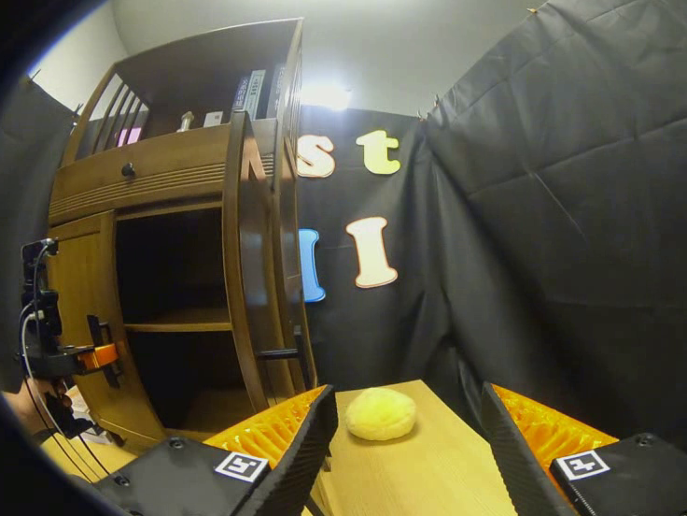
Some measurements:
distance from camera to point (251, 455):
8.0 cm
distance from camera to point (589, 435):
6.1 cm
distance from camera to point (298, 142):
132.9 cm
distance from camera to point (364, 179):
139.3 cm
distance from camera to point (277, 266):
47.3 cm
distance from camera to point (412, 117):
155.3 cm
